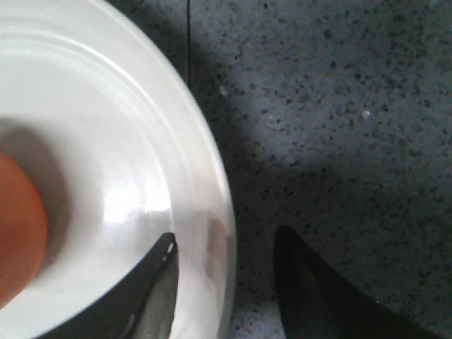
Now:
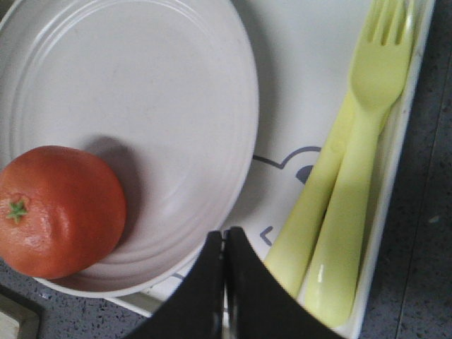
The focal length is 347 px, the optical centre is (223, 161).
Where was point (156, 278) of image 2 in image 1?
out of view
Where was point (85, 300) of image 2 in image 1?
out of view
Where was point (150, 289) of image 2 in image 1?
out of view
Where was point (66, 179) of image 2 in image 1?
out of view
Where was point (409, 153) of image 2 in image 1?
out of view
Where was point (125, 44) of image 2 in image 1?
out of view
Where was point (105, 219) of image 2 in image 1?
out of view
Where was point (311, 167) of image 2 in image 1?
out of view
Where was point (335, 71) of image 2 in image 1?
out of view
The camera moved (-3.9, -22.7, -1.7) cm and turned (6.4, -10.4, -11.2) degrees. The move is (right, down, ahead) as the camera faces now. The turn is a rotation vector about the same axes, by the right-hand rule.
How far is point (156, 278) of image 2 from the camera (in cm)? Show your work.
In image 1: out of view, so can't triangulate
Estimated depth: about 17.6 cm
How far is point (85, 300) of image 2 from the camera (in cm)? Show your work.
In image 1: out of view, so can't triangulate
Estimated depth: about 22.3 cm
